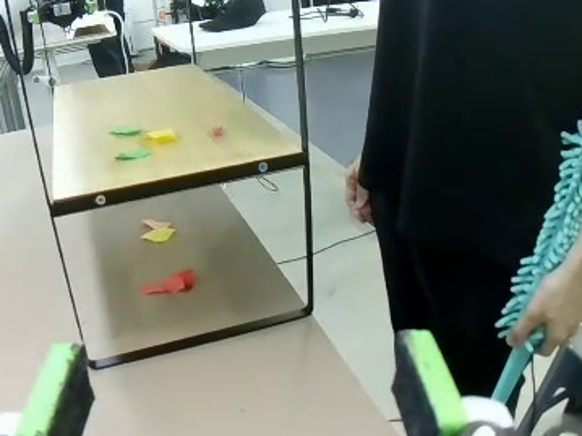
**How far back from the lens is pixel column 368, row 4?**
~239.5 centimeters

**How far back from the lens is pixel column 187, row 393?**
~45.1 centimeters

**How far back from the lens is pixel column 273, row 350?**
~49.6 centimeters

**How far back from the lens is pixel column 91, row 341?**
~51.0 centimeters

